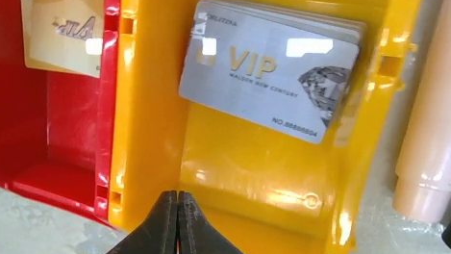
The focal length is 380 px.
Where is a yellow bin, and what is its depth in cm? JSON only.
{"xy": [282, 194], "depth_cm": 24.8}
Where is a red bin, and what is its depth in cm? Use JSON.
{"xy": [34, 127], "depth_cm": 29.5}
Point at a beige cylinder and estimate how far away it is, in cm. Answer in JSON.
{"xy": [444, 130], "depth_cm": 18.0}
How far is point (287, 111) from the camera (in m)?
0.205
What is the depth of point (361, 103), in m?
0.148
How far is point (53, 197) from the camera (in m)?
0.271
